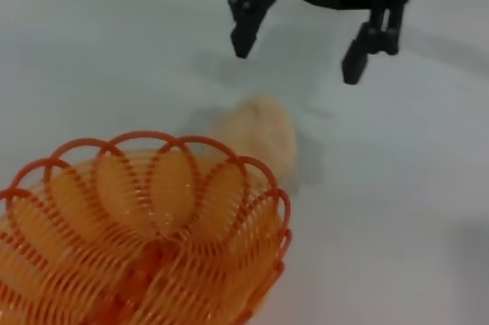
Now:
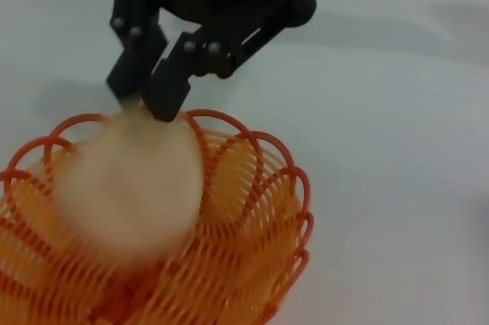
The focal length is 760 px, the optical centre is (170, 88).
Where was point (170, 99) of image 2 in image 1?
moved
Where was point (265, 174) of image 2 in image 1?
[251, 196]
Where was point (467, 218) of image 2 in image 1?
[446, 242]
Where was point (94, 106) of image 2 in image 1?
[95, 135]
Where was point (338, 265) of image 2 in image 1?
[320, 284]
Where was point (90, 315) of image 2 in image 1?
[82, 323]
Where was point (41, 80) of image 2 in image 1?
[47, 110]
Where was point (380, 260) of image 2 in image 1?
[361, 280]
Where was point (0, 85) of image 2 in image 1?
[8, 114]
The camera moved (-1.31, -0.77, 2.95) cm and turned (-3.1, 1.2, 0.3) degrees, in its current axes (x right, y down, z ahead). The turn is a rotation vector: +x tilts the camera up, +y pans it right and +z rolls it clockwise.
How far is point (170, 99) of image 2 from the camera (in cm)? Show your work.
Same point in image 1: it moved, so can't triangulate
Depth by eye ≈ 31.1 cm
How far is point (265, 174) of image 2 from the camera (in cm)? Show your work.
Same point in image 1: (251, 196)
Lens distortion: small
Without the rotation = (251, 196) rotated by (3.1, -1.2, -0.3) degrees = (235, 154)
Shift in x = 235 - 265 = -30 px
Pixels from centre = 235 - 170 = 65 px
Depth = (focal length * move right - pixels from centre * move ahead) / shift = (760 * (-1.31) - 65 * 2.95) / (-30) = (-995.6 - 191.75) / (-30) = -1187.35 / (-30) = 39.6 cm
